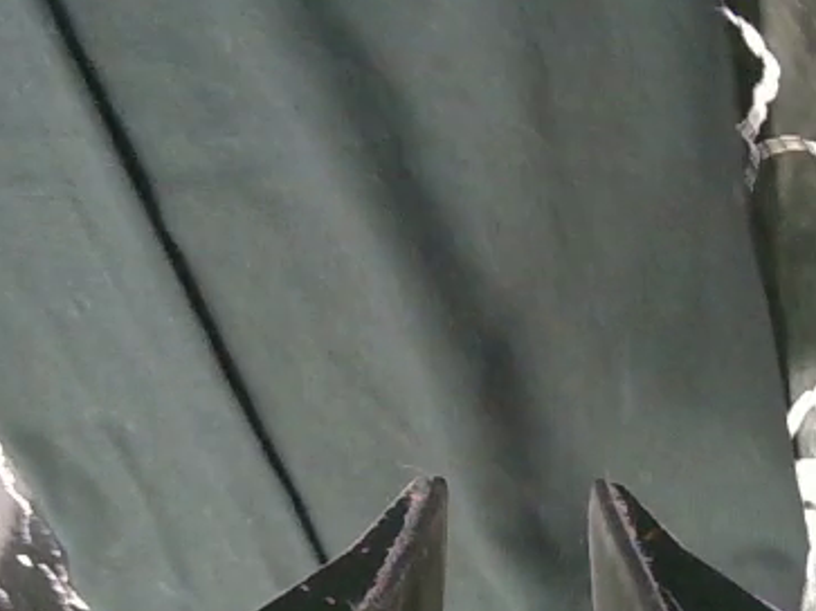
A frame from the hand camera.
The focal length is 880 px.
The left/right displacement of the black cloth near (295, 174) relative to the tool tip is 5cm left.
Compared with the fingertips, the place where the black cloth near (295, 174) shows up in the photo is higher.
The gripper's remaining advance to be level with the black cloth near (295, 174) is 7cm.
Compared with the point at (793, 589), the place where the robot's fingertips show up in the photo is higher.
